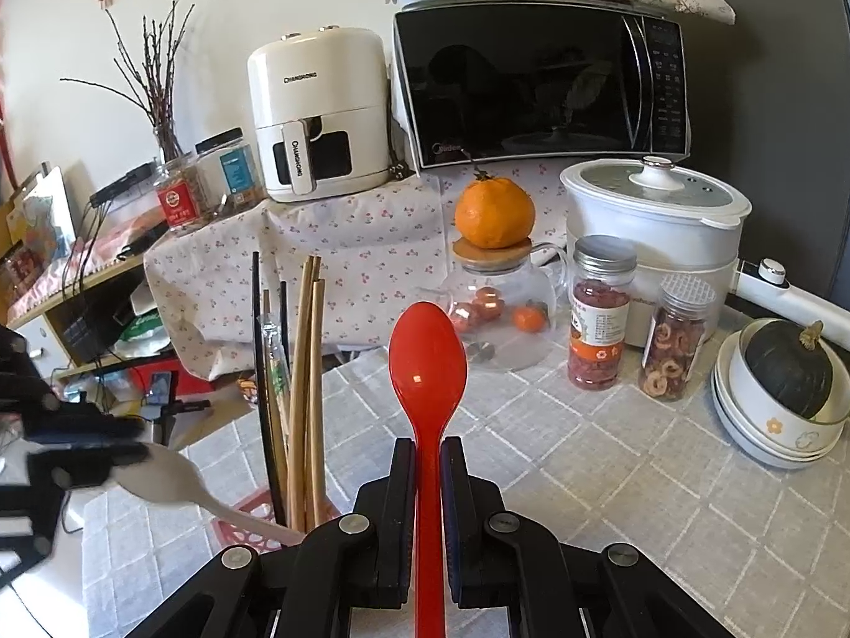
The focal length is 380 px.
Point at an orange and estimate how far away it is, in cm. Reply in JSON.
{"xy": [495, 212], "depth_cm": 33.8}
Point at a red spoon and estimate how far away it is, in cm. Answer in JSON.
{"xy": [426, 347], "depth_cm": 12.9}
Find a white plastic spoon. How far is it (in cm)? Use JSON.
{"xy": [166, 477], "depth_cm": 13.5}
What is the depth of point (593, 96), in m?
0.443
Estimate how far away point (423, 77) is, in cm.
42.1
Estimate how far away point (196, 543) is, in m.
0.285
